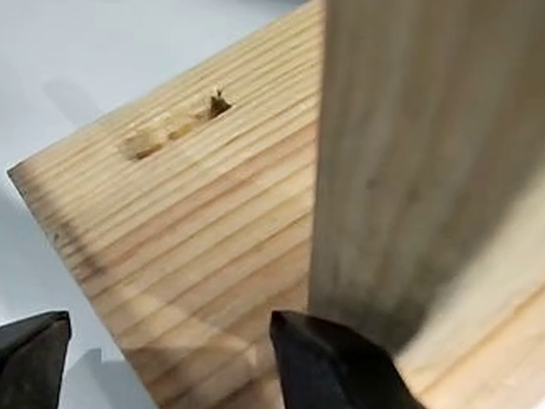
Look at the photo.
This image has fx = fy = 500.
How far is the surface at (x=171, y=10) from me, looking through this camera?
around 25.6 cm
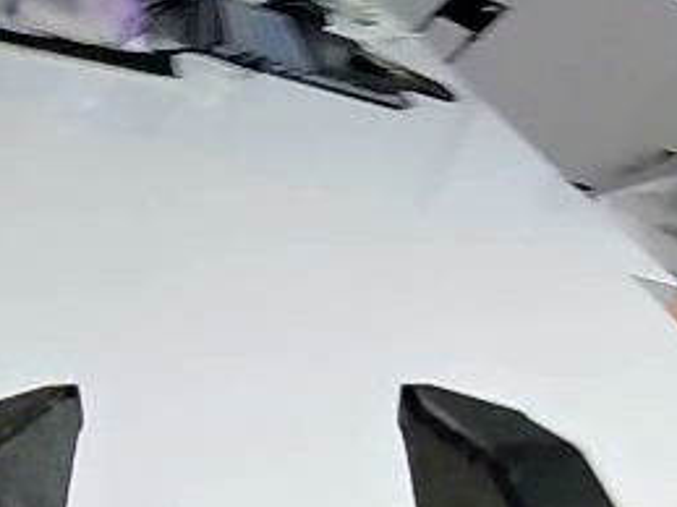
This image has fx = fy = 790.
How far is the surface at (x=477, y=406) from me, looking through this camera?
around 9.0 cm
